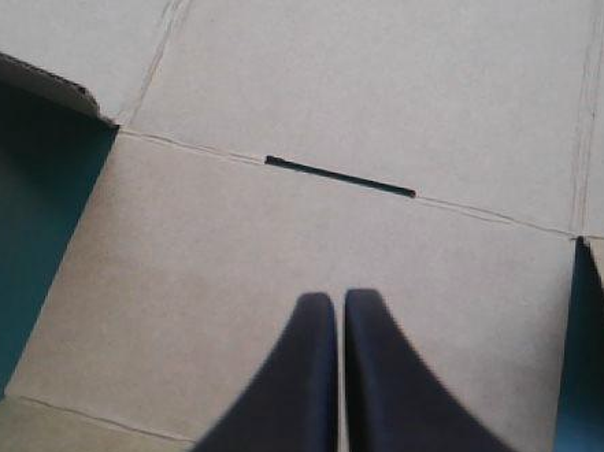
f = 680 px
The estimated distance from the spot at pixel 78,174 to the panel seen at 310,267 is 9.5 cm.
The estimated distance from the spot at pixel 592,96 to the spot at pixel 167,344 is 18.7 cm.
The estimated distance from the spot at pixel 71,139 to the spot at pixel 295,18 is 10.2 cm.
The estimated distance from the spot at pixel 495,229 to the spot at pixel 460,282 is 2.4 cm.
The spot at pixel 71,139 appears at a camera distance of 26.4 cm.
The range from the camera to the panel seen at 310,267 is 24.7 cm.
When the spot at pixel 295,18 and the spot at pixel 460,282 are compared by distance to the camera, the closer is the spot at pixel 460,282.
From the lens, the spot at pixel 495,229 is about 24.8 cm away.
